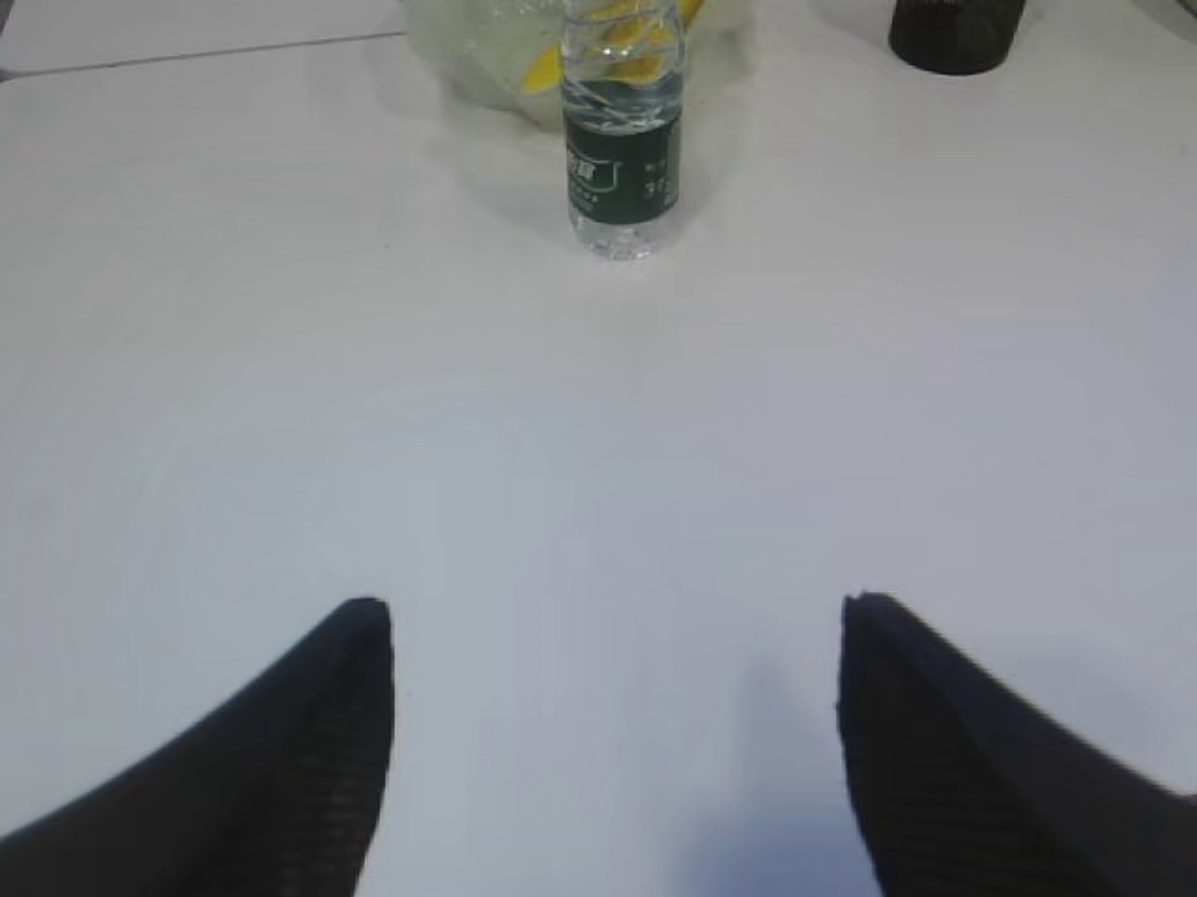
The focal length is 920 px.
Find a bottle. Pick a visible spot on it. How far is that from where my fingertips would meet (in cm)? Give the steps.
Where the fingertips would meet: pixel (617, 659), depth ≈ 12.0 cm
Bottle: pixel (621, 45), depth ≈ 40.8 cm
Forward = object depth − fingertip depth = 40.8 − 12.0 = 28.8 cm
Right of the fingertips ≈ 0.7 cm
Down from the fingertips ≈ -19.6 cm
Total distance = √(forward² + right² + down²) = √(28.8² + 0.7² + (-19.6)²) = 34.8 cm
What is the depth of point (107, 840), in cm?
6.8
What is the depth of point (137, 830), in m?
0.070
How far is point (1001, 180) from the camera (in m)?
0.539
